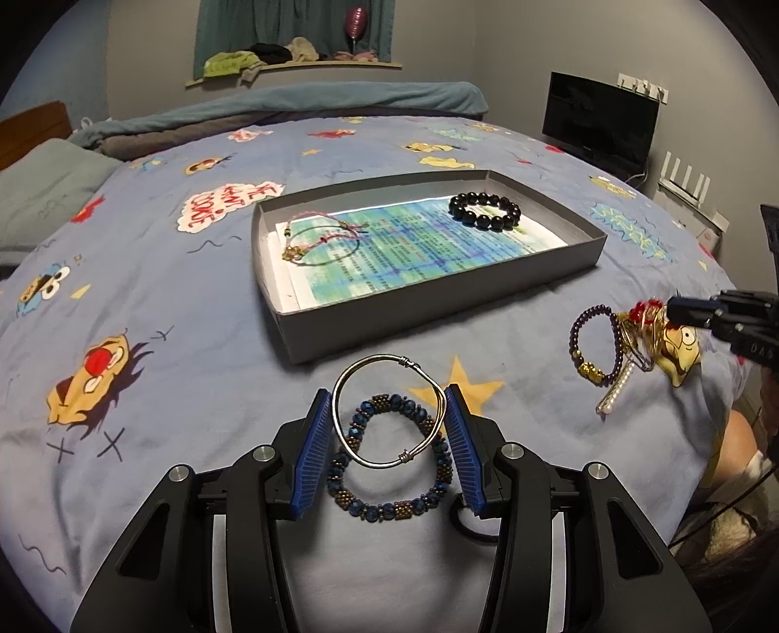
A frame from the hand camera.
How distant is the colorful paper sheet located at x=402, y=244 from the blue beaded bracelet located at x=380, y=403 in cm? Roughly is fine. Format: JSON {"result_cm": 16}
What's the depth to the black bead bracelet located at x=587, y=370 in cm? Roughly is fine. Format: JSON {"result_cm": 16}
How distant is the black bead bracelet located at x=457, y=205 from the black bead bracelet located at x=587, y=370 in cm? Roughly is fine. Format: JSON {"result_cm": 22}
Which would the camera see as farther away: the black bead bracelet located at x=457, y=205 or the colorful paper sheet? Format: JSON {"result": "black bead bracelet"}
